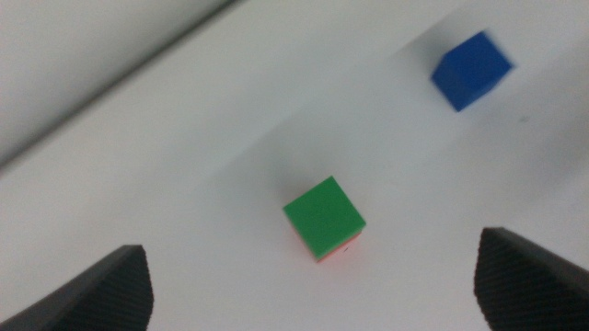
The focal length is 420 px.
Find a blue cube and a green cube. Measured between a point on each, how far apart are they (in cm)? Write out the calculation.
Blue cube: pixel (473, 67), depth ≈ 41.2 cm
Green cube: pixel (328, 222), depth ≈ 31.8 cm
Offset across the image ≈ 20.5 cm
Depth offset = 41.2 - 31.8 = 9.4 cm
Distance = √(offset across the image² + depth offset²) = √(20.5² + 9.4²) = 22.6 cm
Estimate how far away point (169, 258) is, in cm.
42.5
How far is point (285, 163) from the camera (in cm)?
44.8
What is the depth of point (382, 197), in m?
0.432
